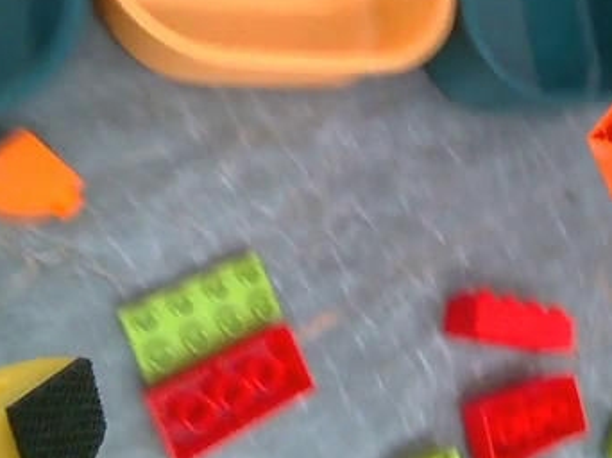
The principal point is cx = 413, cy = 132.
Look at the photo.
Q1. What would the coordinates of the orange wedge be in the camera's reference frame (x forward, y left, z up), in cm?
A1. (26.3, 14.7, -1.8)

